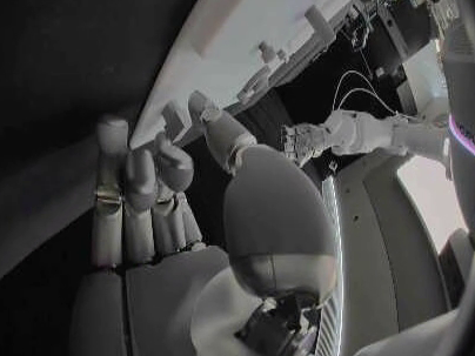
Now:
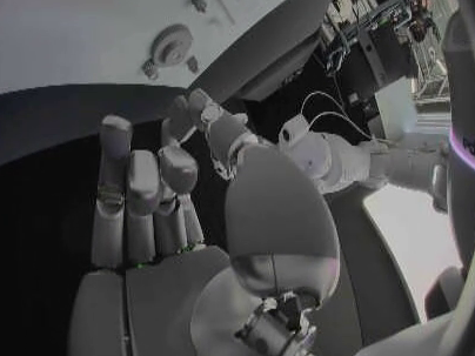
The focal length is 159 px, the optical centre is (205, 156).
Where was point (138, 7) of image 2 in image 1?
[254, 68]
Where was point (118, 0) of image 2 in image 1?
[249, 68]
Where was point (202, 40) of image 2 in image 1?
[273, 69]
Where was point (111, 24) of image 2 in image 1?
[239, 80]
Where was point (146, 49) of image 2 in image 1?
[245, 86]
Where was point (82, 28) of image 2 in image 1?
[226, 86]
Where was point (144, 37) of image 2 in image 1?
[248, 80]
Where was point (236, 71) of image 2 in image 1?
[282, 73]
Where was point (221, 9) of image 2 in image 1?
[290, 51]
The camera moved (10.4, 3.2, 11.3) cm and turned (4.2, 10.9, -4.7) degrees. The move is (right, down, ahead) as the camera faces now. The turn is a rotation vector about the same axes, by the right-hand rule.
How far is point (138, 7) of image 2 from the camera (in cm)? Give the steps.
In image 1: (254, 68)
Lens distortion: too large to triangulate
Estimated depth: about 12.0 cm
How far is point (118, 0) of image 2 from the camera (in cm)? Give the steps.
In image 1: (249, 68)
Lens distortion: too large to triangulate
Estimated depth: about 10.0 cm
